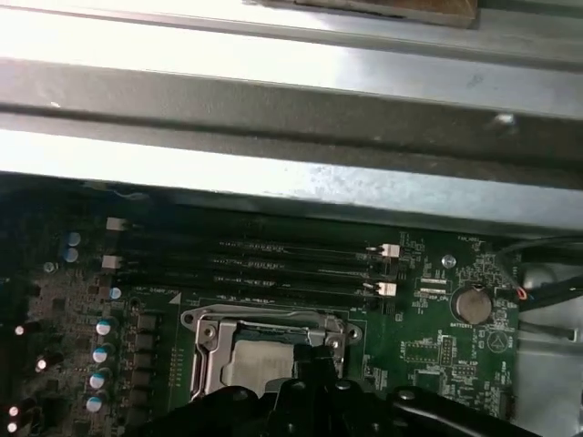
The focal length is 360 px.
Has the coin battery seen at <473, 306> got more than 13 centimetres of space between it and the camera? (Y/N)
Y
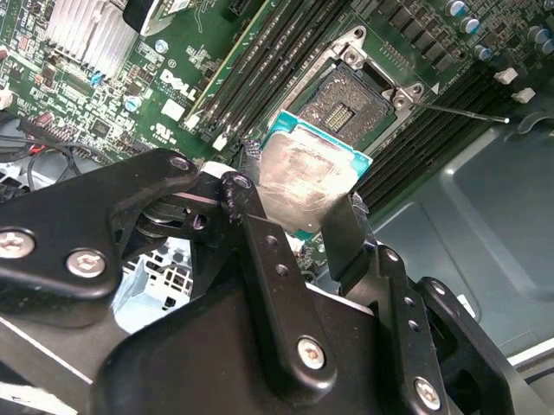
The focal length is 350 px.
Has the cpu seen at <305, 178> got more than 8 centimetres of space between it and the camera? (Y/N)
Y
